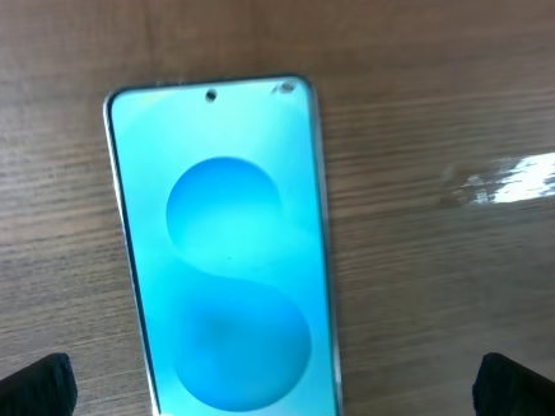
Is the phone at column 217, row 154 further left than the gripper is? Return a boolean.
True
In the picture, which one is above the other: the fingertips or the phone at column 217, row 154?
The phone at column 217, row 154 appears above the fingertips in the picture.
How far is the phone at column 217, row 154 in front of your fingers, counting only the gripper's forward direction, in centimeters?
I'd say 6.9 cm.
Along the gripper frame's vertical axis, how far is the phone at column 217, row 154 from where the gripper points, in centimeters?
Go 3.3 cm up.
